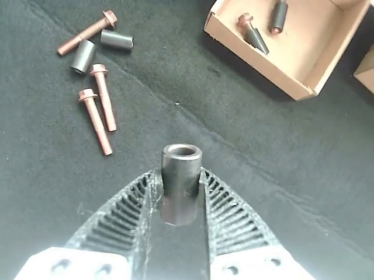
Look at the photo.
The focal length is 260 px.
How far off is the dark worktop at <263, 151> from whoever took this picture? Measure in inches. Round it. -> ~13 inches.
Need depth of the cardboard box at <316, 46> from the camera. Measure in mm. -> ~354 millimetres.
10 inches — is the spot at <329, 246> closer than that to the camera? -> No.
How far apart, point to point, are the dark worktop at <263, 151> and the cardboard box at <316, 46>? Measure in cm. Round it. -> ~16 centimetres.
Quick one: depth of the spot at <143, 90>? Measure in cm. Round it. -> ~32 centimetres.
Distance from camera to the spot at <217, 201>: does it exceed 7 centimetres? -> Yes.
